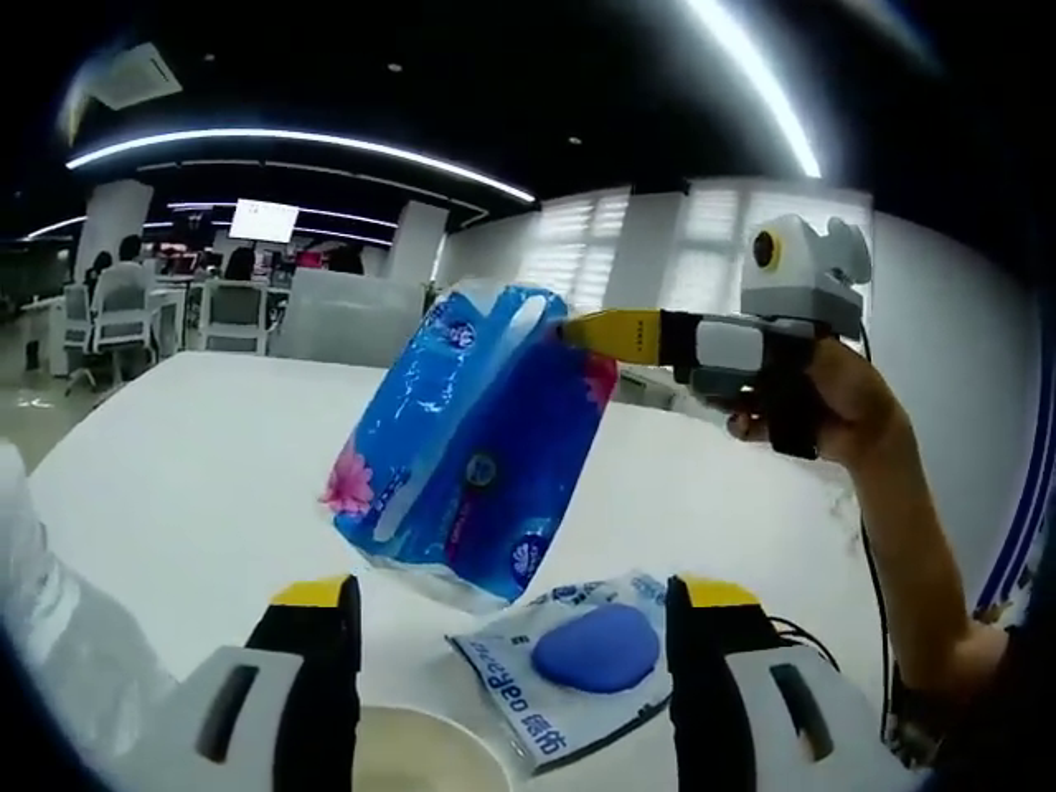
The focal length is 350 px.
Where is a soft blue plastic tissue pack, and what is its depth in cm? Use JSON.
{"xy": [459, 462], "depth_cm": 12.7}
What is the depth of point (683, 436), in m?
1.071
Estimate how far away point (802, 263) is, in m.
0.121
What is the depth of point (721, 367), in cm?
13.2
